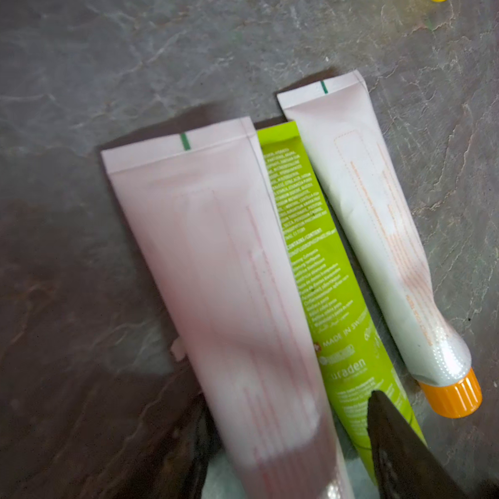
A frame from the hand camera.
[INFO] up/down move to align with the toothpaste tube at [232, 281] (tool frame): 4.0 centimeters up.
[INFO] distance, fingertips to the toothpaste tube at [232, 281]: 4.5 centimeters.
